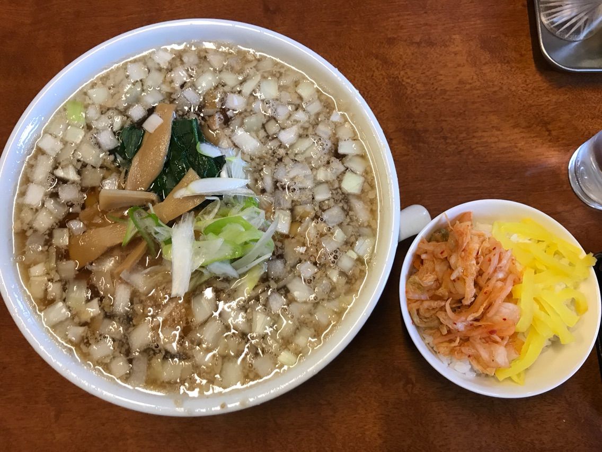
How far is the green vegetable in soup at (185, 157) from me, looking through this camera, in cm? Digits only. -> 31.6
